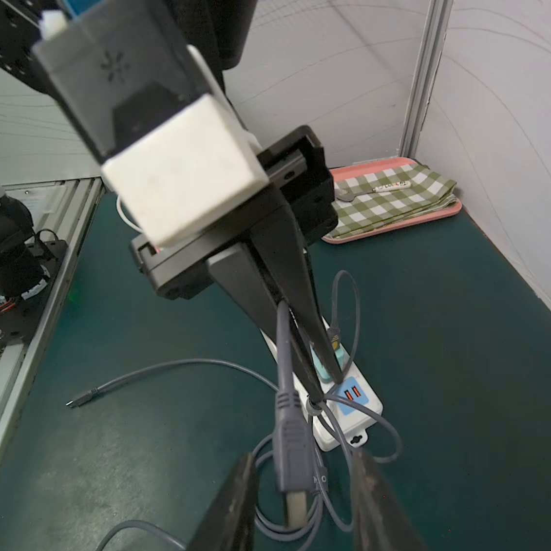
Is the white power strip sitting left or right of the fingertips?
Right!
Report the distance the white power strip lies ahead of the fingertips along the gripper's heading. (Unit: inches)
7.9 inches ahead.
